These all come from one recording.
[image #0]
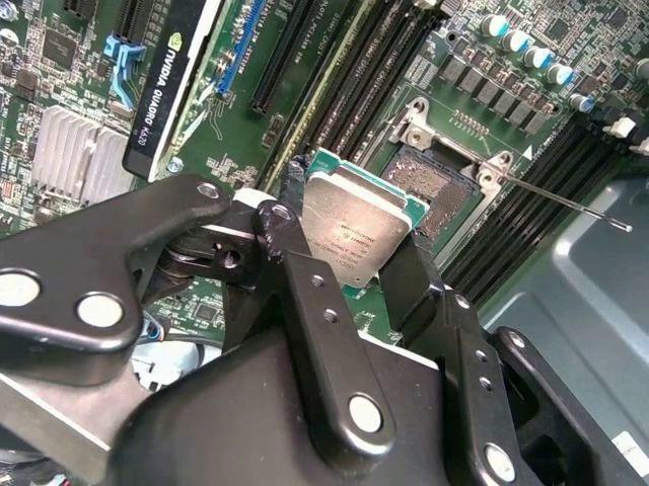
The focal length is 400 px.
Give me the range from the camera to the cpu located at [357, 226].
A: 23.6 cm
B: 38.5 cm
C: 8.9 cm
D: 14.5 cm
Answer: D
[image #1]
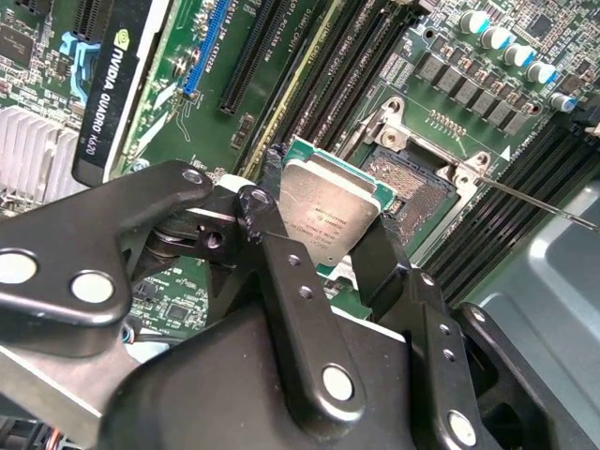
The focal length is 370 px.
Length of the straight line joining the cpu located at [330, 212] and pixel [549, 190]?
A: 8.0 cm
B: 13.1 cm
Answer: B
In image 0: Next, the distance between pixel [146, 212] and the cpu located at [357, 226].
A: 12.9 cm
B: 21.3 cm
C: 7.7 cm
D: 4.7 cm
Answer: C
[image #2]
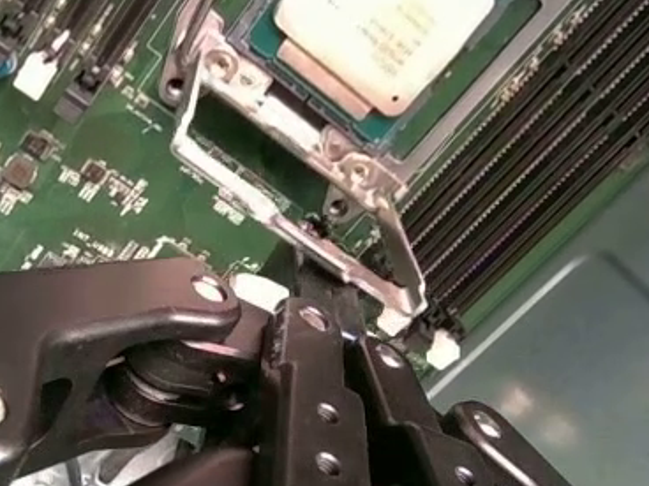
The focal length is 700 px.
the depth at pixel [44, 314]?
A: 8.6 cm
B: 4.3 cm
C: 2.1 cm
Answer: A
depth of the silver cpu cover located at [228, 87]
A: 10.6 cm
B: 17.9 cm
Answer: B
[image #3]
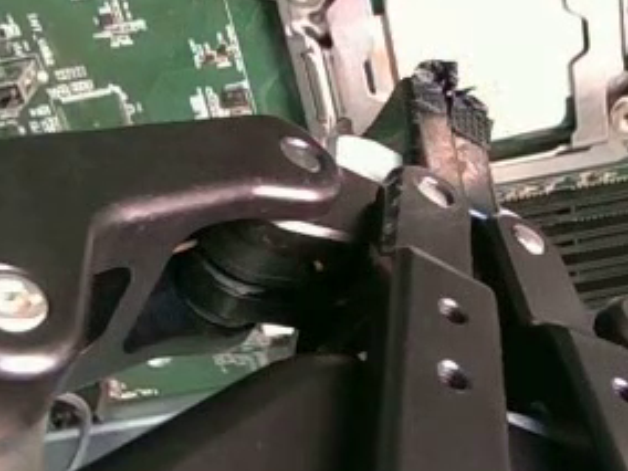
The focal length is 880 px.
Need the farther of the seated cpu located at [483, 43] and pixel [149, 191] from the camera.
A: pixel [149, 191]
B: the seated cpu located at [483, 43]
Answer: B
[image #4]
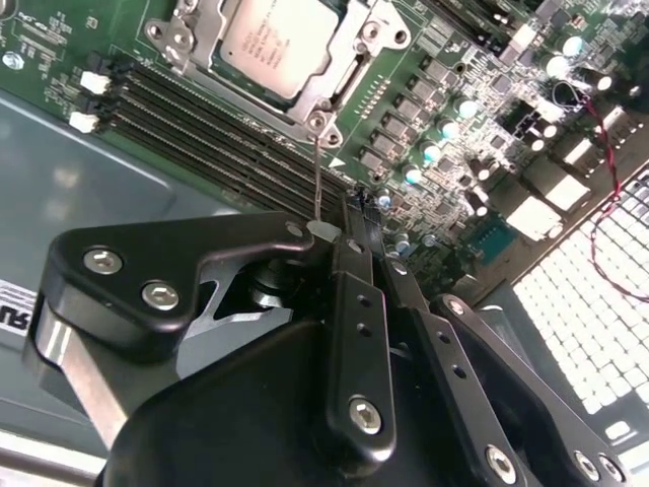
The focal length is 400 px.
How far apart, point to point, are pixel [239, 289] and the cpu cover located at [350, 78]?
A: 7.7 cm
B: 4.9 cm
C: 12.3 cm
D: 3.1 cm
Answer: C
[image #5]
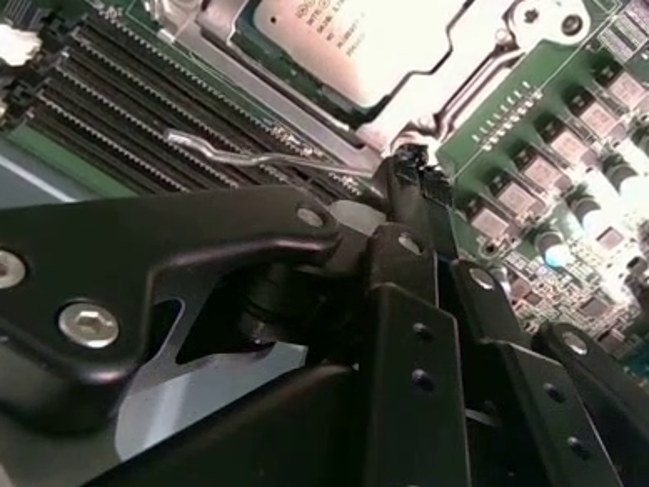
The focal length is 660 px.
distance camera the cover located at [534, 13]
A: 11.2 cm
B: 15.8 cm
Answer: B
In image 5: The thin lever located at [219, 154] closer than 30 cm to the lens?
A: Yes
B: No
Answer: A
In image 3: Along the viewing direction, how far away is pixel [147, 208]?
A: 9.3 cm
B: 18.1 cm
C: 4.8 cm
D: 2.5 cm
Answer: A
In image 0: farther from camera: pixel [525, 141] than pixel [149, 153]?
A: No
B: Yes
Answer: B
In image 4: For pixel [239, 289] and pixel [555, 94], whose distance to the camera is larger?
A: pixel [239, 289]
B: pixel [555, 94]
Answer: B
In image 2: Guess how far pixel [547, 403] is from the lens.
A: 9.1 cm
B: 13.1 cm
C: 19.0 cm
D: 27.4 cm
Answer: C
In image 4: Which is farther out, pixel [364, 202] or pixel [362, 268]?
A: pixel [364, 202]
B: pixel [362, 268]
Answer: A
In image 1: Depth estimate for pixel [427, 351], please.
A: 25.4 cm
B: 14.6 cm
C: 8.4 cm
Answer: C
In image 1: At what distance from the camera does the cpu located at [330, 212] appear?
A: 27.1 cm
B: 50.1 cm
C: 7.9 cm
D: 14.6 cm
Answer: D
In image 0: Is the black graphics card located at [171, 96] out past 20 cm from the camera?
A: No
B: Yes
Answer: A
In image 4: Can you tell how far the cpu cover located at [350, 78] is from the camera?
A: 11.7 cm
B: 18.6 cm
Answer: B
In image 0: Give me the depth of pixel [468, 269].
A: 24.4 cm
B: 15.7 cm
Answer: A
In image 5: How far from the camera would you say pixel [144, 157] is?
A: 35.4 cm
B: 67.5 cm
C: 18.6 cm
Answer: C
